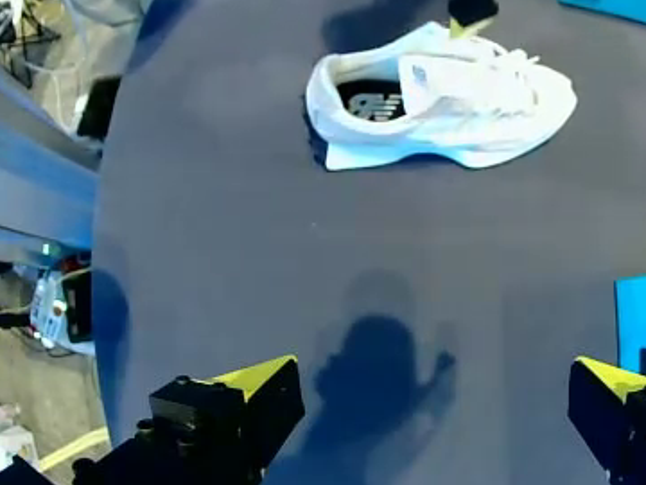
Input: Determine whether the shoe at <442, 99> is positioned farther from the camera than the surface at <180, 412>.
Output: Yes.
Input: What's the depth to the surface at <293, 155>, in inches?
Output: About 16.1 inches.
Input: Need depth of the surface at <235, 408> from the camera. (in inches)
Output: Estimated at 3.2 inches.
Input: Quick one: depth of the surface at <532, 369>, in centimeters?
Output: That's 33.7 centimeters.
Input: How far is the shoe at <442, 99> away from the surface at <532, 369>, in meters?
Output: 0.287 meters or so.
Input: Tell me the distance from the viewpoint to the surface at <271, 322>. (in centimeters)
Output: I'd estimate 38.9 centimeters.
